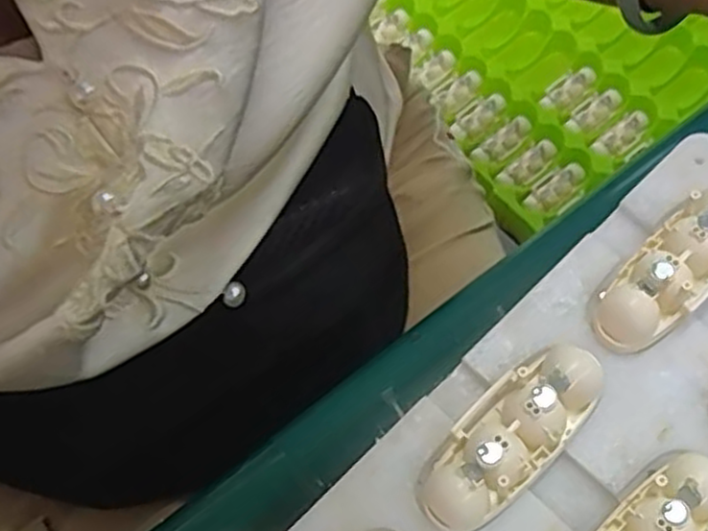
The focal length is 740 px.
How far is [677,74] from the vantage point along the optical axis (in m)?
0.67

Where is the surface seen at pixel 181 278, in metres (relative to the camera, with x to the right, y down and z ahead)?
(-0.063, 0.008, 0.301)

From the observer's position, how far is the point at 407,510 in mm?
198

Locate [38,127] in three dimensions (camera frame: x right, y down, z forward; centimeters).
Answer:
(-9.2, -3.9, 25.4)

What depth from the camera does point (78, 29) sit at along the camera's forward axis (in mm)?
246

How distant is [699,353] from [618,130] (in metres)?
0.46

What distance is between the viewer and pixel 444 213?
0.44 m

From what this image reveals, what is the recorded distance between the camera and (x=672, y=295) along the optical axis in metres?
0.20

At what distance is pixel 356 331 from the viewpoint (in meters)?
0.37

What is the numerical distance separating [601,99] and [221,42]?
0.47 m

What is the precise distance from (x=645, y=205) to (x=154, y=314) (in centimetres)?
18.2

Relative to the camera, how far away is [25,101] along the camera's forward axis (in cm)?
25.0

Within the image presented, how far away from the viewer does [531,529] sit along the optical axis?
18.9 centimetres

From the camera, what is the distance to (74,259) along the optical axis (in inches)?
10.83

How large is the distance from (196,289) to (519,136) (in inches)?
16.03

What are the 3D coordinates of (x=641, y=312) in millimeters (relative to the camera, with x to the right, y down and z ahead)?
(82, 13, 203)

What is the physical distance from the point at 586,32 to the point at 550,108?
3.14 inches
